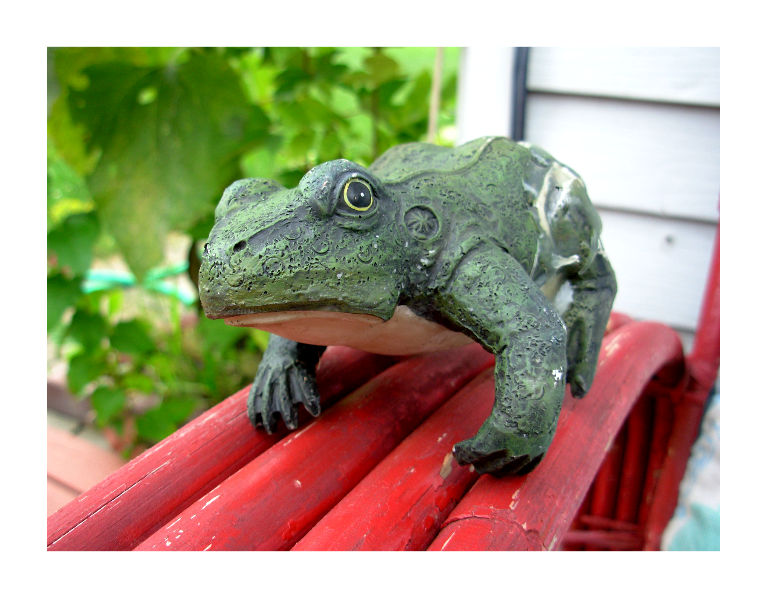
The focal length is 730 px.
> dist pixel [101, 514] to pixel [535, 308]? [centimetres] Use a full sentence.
As the crow flies, pixel [101, 514] to pixel [535, 308] is 18.0 cm.
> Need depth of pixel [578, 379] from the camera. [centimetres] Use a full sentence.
Judging by eye, pixel [578, 379] is 33.1 cm from the camera.
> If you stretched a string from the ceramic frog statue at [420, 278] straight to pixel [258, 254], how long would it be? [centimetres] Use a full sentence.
From the ceramic frog statue at [420, 278] to pixel [258, 254] it is 6.6 cm.
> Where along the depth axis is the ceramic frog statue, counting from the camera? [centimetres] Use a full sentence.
From the viewpoint of this photo, the ceramic frog statue is 28.4 cm away.
